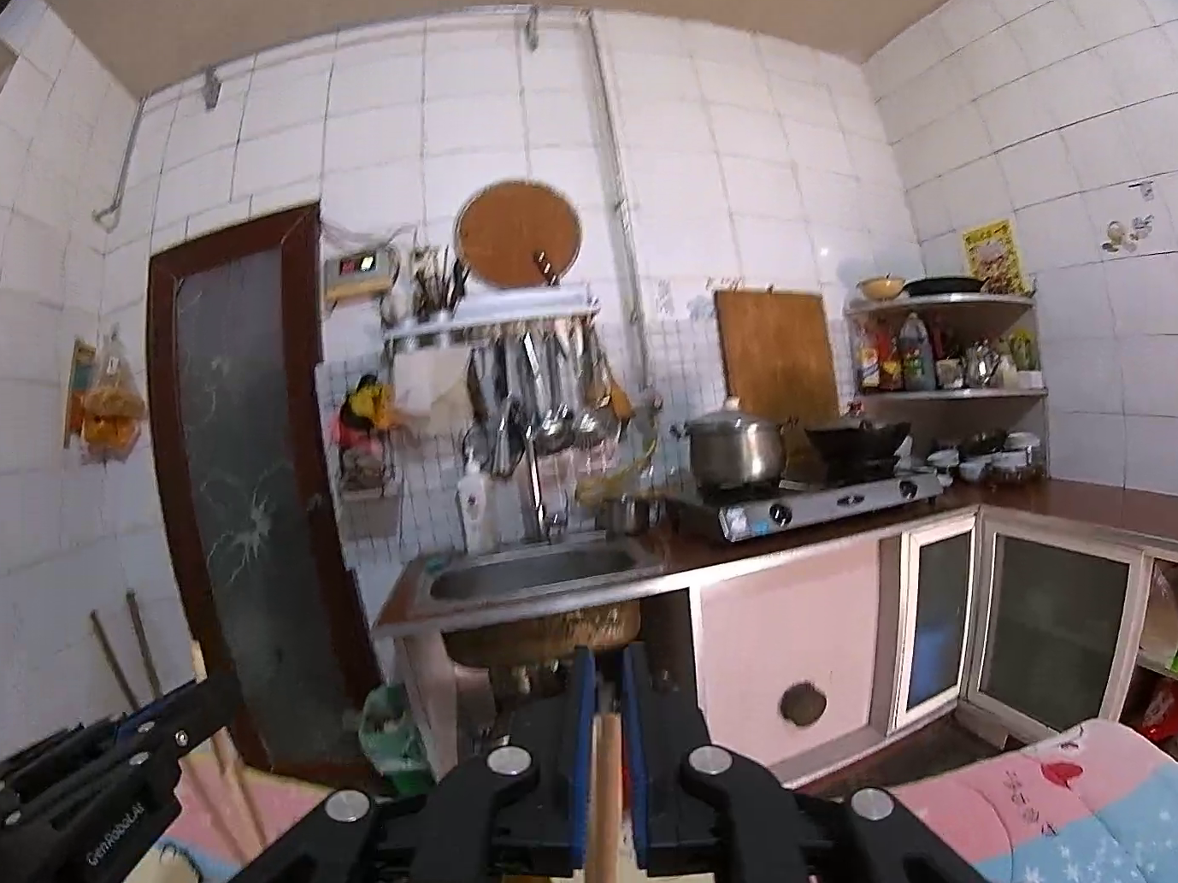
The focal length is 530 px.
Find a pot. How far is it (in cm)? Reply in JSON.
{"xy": [736, 448], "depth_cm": 120.3}
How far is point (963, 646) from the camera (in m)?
1.277
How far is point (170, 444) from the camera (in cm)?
121.8
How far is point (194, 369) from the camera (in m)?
1.214
